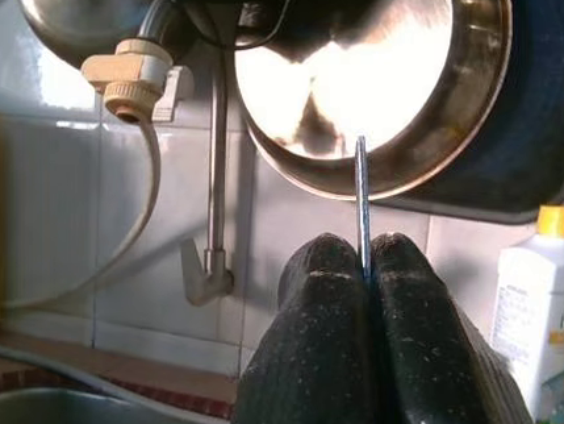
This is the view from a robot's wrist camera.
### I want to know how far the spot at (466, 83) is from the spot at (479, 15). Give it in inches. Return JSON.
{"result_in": 2.1}

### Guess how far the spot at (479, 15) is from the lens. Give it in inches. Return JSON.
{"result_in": 16.5}

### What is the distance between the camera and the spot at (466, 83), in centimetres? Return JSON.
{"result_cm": 42.4}

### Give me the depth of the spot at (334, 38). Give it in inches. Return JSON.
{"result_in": 18.2}

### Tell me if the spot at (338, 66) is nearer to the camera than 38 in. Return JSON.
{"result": true}

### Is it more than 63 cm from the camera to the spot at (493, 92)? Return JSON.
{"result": false}

